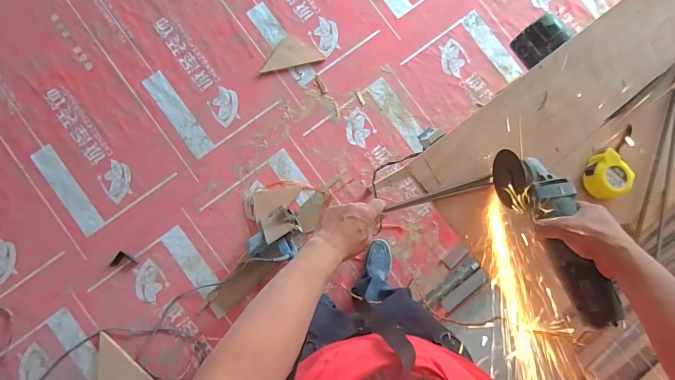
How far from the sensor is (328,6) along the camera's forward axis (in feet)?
4.707

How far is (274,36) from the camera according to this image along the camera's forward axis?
1433 millimetres

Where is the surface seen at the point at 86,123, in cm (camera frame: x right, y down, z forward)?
(-95.3, -25.2, 137.4)

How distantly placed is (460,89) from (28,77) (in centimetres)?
164.0

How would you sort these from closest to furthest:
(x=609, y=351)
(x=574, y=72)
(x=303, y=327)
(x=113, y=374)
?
(x=303, y=327), (x=609, y=351), (x=574, y=72), (x=113, y=374)

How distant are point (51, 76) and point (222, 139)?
65.5cm

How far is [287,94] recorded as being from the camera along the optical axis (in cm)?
144.1

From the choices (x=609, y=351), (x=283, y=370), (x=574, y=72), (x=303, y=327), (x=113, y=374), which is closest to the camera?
(x=283, y=370)

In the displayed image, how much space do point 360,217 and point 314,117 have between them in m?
0.968

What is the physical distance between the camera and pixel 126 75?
1385mm

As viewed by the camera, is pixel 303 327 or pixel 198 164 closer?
pixel 303 327

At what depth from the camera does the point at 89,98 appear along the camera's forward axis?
1368mm

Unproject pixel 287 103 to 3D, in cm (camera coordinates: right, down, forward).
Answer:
(-19.9, -34.3, 144.1)

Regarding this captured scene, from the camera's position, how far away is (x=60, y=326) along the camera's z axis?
1374mm

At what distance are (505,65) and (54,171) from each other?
6.005 ft

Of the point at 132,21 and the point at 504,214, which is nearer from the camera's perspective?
the point at 504,214

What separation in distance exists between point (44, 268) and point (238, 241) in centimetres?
71.5

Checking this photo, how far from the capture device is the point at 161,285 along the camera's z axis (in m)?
1.402

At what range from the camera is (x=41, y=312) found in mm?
1367

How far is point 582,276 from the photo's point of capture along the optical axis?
0.484 m

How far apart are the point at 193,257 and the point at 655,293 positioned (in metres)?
1.368

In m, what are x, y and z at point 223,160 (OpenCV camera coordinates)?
(-0.448, -0.114, 1.416)
